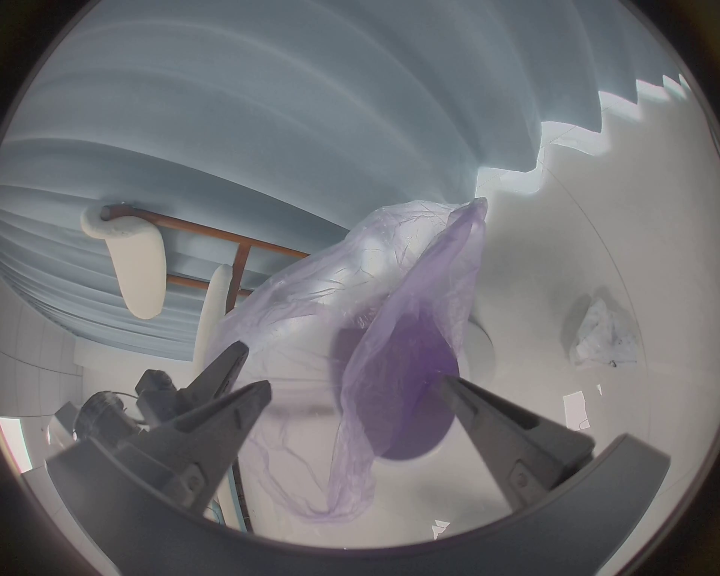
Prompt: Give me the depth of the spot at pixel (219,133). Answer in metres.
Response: About 0.21 metres

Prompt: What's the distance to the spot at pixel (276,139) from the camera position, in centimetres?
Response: About 26 centimetres

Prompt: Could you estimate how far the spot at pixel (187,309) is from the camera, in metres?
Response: About 0.65 metres

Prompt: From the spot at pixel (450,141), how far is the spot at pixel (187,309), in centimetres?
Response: About 102 centimetres

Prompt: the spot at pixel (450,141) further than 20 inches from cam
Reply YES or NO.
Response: NO

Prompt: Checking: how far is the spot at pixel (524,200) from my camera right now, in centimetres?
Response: About 31 centimetres

